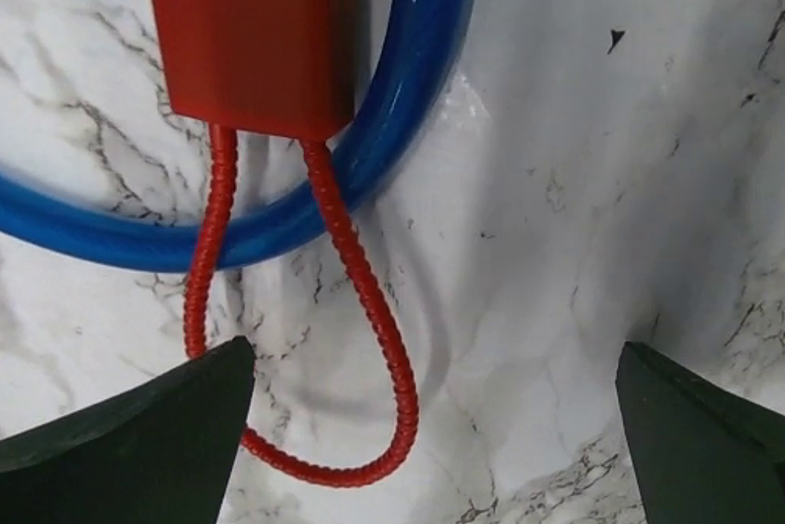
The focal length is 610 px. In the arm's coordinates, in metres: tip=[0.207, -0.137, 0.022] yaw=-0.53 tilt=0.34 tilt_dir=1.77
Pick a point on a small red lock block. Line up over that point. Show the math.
Small red lock block: at (257, 11)
Where the gripper would land: (446, 326)
Offset right in the picture ≈ -0.024 m
Offset up in the picture ≈ 0.081 m
Picture right, in the arm's axes = (cos(yaw), sin(yaw)) = (cos(-0.53), sin(-0.53)) = (0.863, -0.506)
Picture up, in the arm's axes = (-sin(yaw), cos(yaw)) = (0.506, 0.863)
Move = offset right × picture right + offset up × picture up = -0.024 × (0.863, -0.506) + 0.081 × (0.506, 0.863) = (0.020, 0.082) m
Target = tip + move = (0.207, -0.137) + (0.020, 0.082) = (0.227, -0.055) m
Length of the move = √(0.020² + 0.082²) = 0.084 m
Lined up already (within 0.02 m)? 0.084 ≥ 0.02, so no
